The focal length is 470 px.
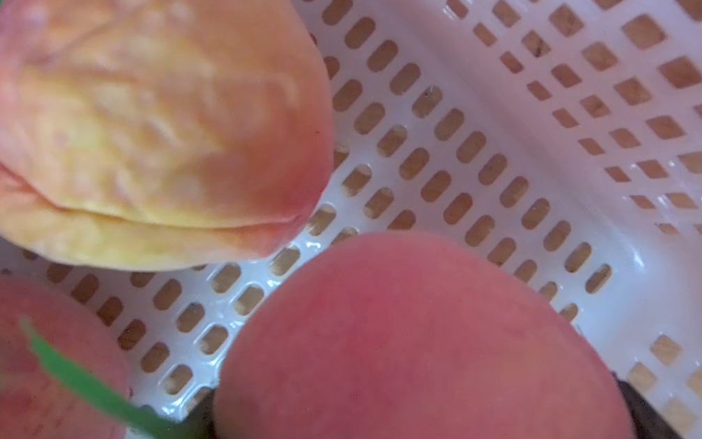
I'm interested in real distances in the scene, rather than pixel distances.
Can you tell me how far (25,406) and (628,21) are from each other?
0.142 metres

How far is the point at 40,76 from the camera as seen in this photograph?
0.081m

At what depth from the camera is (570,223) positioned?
0.141m

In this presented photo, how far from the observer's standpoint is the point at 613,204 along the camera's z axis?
0.133 m

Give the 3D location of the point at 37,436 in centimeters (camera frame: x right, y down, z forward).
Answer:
(-6.3, 4.0, 11.5)

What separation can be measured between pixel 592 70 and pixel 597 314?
0.264 ft

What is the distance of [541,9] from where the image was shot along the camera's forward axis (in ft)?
0.303

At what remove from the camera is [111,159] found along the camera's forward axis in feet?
0.276

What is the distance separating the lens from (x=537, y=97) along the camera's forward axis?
0.122 metres

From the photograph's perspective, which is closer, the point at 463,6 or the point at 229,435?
the point at 229,435

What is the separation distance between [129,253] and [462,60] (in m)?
0.097

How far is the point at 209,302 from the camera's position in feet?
0.519

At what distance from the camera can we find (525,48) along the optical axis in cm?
10.8

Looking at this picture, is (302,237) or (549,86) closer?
(549,86)

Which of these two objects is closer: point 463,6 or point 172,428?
point 172,428

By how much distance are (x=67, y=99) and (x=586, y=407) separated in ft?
0.298

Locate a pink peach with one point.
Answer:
(417, 386)

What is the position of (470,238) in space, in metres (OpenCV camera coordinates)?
(0.038, 0.005, 0.146)
